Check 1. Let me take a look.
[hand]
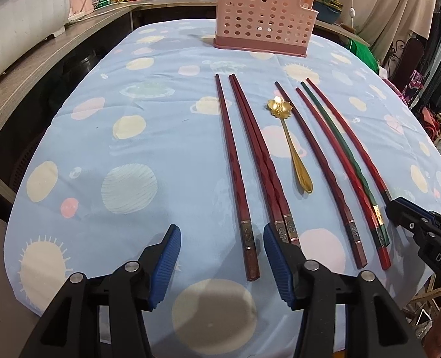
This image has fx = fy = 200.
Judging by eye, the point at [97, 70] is 252 mm from the camera.
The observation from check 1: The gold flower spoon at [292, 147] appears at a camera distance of 178 mm.
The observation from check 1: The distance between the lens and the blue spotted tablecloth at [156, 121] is 185 mm.
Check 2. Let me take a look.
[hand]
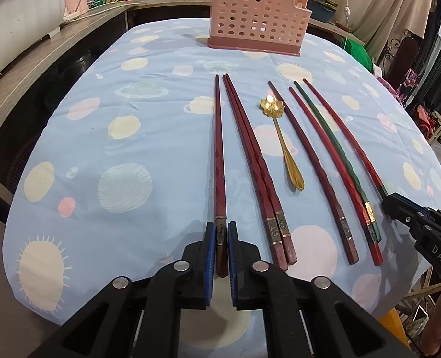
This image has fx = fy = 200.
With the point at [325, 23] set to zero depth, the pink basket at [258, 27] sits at -407 mm.
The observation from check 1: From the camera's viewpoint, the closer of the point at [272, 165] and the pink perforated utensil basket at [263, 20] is the point at [272, 165].
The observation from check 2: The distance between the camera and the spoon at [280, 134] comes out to 191 mm.
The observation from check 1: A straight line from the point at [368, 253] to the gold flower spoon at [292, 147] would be 121 mm long.
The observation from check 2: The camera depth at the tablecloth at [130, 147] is 168 mm.
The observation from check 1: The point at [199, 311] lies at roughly 102 mm from the camera.
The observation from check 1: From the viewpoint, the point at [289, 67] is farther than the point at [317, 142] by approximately 90 mm.
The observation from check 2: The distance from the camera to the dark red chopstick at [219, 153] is 169 mm.
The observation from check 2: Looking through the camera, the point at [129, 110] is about 194 mm away.
